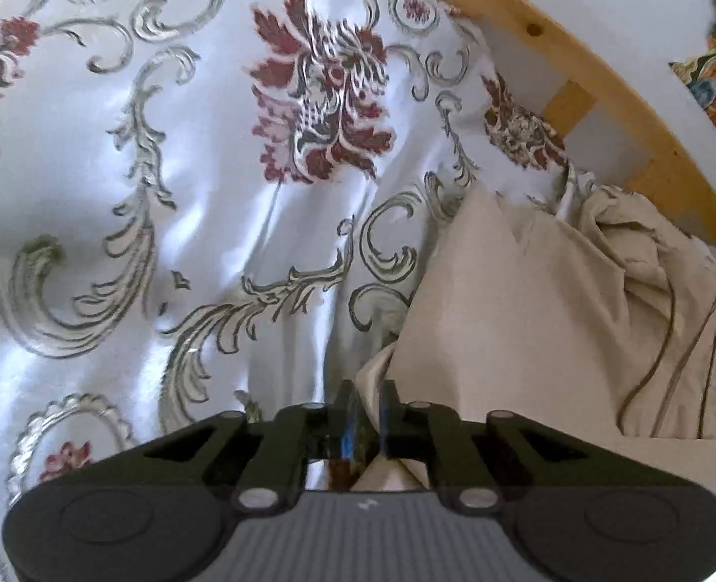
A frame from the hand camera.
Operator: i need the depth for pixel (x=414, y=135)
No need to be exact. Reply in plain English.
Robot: Somewhere near 31 centimetres.
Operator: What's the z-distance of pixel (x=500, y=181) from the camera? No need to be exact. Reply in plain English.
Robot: Roughly 35 centimetres from the viewpoint.
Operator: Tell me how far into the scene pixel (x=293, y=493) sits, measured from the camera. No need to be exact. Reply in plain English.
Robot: Estimated at 6 centimetres.
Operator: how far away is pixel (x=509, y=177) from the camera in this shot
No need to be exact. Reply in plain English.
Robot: That's 36 centimetres.
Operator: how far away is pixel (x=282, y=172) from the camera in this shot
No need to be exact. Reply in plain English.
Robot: 21 centimetres from the camera.
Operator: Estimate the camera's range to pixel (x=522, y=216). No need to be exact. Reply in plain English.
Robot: 32 centimetres or so.
